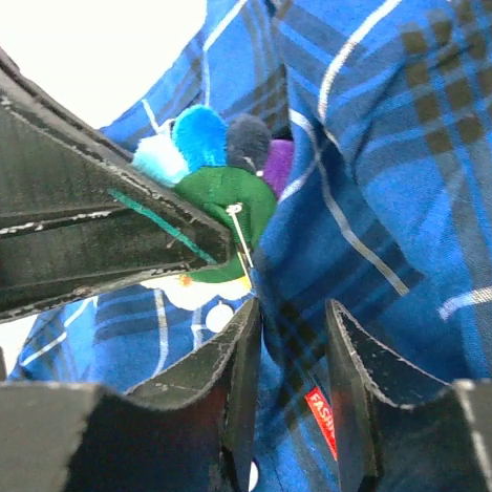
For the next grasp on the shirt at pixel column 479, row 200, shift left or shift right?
I'd say right.
